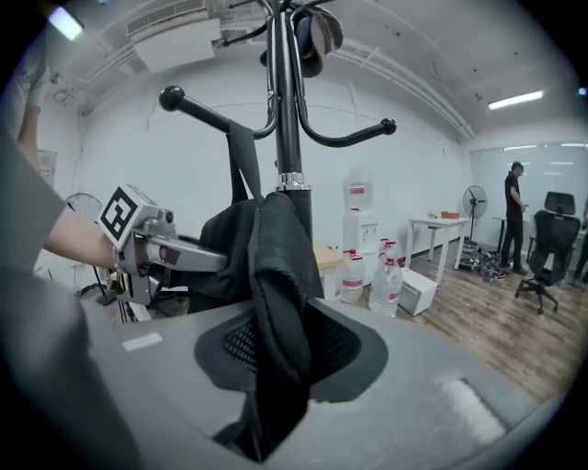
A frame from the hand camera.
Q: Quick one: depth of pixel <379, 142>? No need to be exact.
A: The distance from the camera to pixel <379, 142> is 146 cm.
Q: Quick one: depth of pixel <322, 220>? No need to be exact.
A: The distance from the camera to pixel <322, 220> is 149 cm.
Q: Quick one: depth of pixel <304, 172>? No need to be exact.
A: The distance from the camera to pixel <304, 172> is 136 cm.
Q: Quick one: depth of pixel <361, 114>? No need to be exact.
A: The distance from the camera to pixel <361, 114> is 135 cm.
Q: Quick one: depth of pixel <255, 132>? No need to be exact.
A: The distance from the camera to pixel <255, 132> is 13 cm.
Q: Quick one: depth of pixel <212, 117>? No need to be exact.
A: The distance from the camera to pixel <212, 117> is 9 cm.
